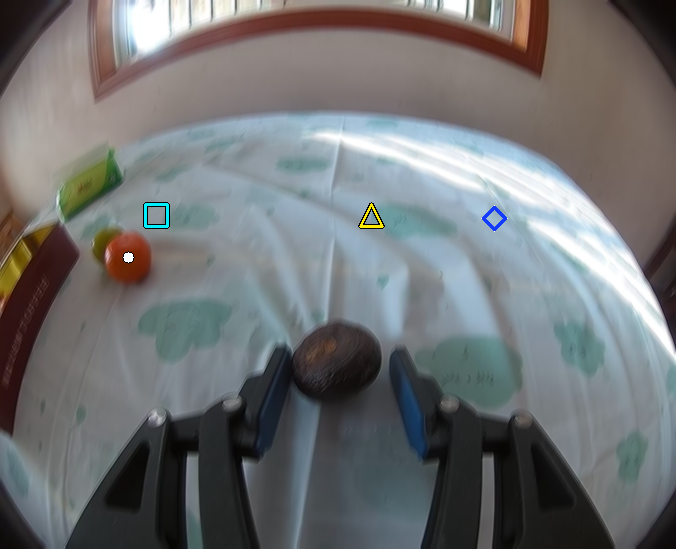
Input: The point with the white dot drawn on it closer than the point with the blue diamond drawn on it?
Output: yes
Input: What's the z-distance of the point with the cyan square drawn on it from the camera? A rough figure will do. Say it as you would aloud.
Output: twenty-one centimetres
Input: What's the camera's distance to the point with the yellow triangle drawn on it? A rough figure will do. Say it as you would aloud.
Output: twenty centimetres
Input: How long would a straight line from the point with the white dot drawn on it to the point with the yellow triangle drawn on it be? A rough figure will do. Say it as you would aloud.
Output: nineteen centimetres
